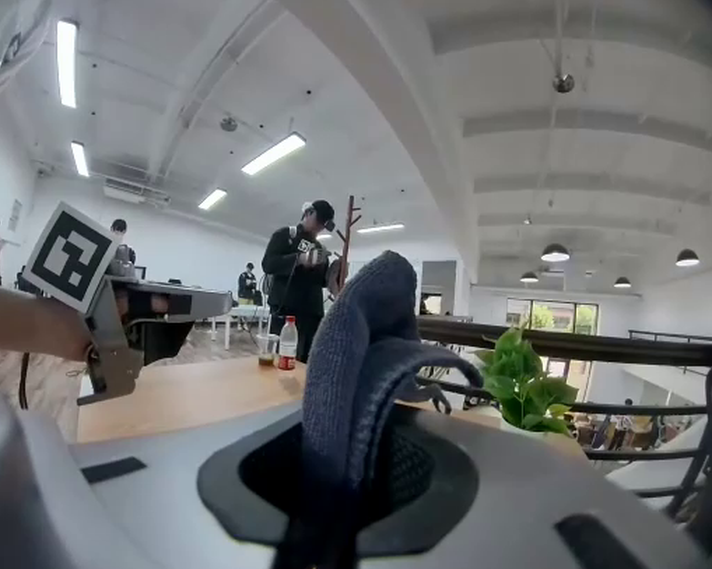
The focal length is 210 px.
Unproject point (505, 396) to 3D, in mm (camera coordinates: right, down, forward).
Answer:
(288, 207, 332)

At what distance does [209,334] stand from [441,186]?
5.174 metres

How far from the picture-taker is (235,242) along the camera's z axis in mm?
5588

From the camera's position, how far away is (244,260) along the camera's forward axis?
579.6 centimetres

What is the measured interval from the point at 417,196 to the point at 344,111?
2748 mm

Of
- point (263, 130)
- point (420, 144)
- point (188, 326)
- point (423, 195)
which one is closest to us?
point (188, 326)

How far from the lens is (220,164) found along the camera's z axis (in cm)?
359.3

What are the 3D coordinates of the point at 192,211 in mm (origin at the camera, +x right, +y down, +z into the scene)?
(-4234, -1972, 4514)

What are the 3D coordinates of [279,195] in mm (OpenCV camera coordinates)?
(-1913, -2292, 4963)

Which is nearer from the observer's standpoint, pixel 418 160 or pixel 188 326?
pixel 188 326

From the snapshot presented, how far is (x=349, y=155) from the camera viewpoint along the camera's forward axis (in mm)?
3592

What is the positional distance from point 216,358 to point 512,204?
21.504 ft

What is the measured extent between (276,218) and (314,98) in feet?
14.595

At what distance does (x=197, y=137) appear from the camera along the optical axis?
9.021 feet

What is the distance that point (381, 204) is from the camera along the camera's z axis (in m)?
5.352

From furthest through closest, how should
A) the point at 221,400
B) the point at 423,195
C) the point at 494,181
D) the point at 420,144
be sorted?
the point at 423,195, the point at 494,181, the point at 420,144, the point at 221,400

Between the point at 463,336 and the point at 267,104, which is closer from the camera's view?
the point at 463,336

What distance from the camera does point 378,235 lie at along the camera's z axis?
633.2 cm

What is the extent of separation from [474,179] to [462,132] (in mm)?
1350

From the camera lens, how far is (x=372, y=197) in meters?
5.037

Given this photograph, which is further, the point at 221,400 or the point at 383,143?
the point at 383,143

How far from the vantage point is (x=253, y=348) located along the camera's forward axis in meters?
3.687

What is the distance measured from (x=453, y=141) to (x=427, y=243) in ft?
10.200
